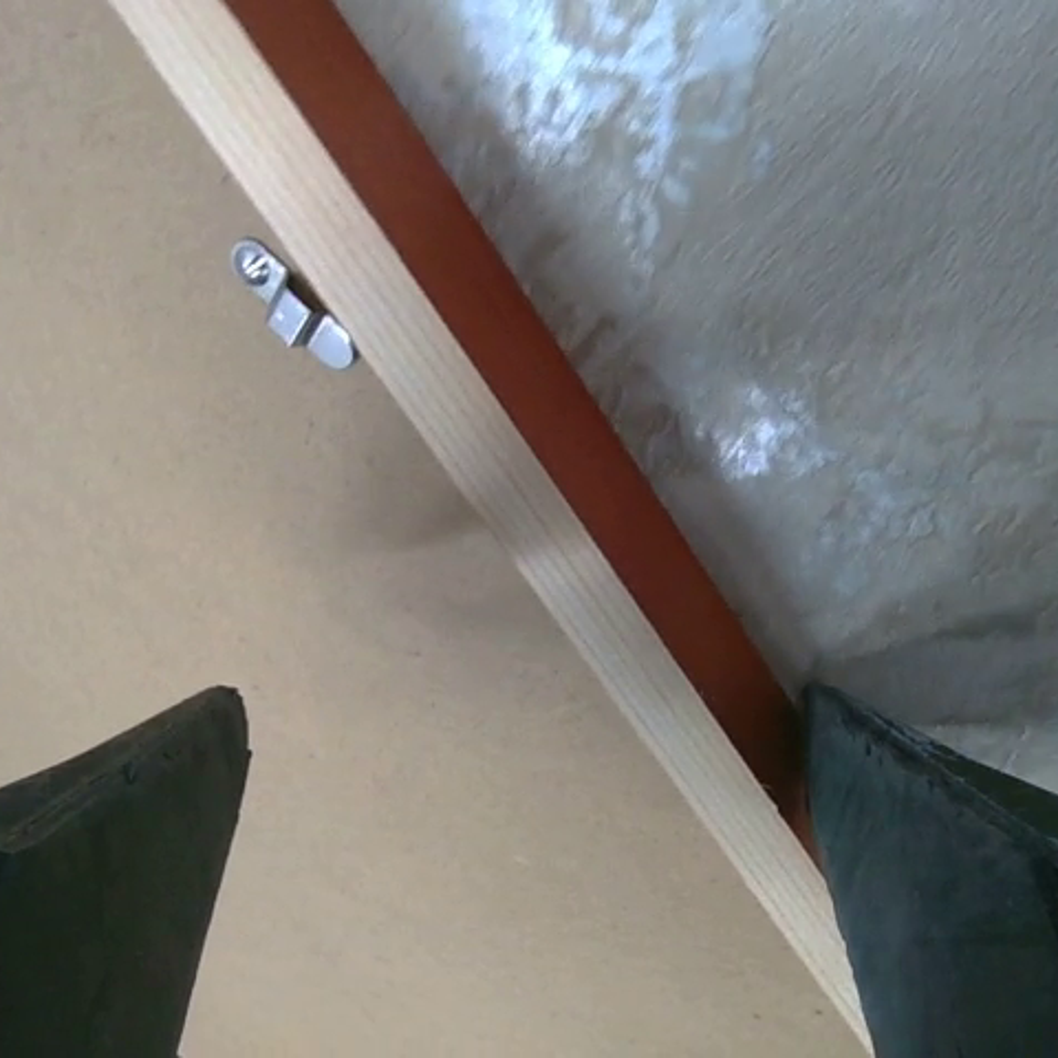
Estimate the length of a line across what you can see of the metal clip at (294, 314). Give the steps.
Physical size ≈ 2.4 cm
Endpoints: (234, 249), (345, 368)
Apparent size = √((345 − 234)² + (368 − 249)²) = 163 px
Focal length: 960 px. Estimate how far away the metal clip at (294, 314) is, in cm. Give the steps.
Depth = focal length × physical size / apparent size = 960 × 2.4 / 163 = 14.1 cm
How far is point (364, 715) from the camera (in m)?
0.194
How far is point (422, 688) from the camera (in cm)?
18.1
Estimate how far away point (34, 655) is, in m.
0.245
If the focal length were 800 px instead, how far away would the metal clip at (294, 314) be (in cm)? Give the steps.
Depth = focal length × physical size / apparent size = 800 × 2.4 / 163 = 11.8 cm
